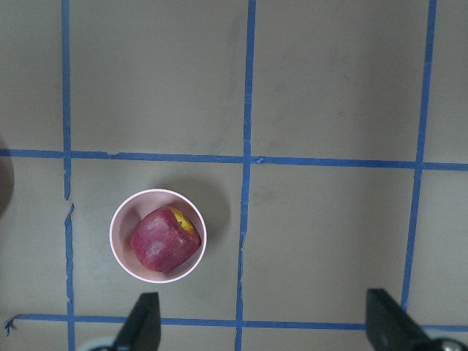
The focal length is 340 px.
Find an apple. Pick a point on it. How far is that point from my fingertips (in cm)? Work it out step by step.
Where the fingertips would meet: pixel (260, 299), depth ~ 16.0 cm
Apple: pixel (166, 239), depth ~ 40.6 cm
Ahead = object depth - fingertip depth = 40.6 - 16.0 = 24.6 cm
Right of the fingertips ~ -9.4 cm
Down from the fingertips ~ 1.7 cm
Straight-line distance = sqrt(ahead**2 + right**2 + down**2) = sqrt(24.6**2 + (-9.4)**2 + 1.7**2) = 26.4 cm
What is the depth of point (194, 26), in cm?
44.0
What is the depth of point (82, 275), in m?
0.48
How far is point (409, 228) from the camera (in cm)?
47.5
